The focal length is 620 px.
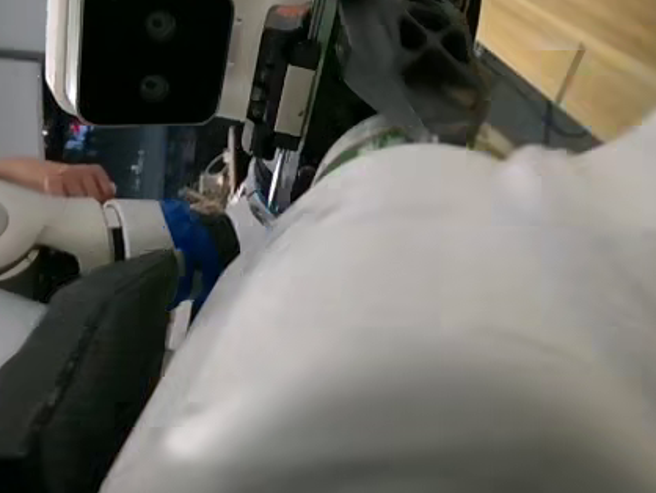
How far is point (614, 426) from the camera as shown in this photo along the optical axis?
0.186 feet

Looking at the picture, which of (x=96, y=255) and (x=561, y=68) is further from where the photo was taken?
(x=561, y=68)

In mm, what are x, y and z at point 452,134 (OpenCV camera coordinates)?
(21, -18, 99)

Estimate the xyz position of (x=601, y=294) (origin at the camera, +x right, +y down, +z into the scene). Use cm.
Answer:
(2.9, 0.5, 6.5)

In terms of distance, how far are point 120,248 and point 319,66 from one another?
0.651 ft

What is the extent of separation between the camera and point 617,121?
37.3cm

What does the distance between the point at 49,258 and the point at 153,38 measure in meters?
0.187

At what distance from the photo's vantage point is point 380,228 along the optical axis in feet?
0.257

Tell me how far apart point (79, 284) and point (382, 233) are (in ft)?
0.141

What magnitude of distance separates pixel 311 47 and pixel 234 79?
0.101 ft

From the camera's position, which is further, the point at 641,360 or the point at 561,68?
the point at 561,68

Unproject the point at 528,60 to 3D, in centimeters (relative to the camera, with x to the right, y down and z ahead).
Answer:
(16.5, -15.2, 48.4)

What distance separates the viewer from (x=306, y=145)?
17.3 centimetres

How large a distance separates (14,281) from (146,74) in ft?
0.559

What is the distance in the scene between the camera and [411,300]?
6.6cm

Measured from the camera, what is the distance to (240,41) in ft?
0.590

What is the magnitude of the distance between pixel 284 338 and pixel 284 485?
16 millimetres

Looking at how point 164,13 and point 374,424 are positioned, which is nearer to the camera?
point 374,424

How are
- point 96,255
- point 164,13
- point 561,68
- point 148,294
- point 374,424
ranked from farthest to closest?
point 561,68 → point 96,255 → point 164,13 → point 148,294 → point 374,424

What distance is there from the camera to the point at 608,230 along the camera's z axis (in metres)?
0.068

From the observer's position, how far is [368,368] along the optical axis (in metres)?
0.059

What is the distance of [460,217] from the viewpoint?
0.078 meters

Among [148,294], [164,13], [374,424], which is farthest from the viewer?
[164,13]
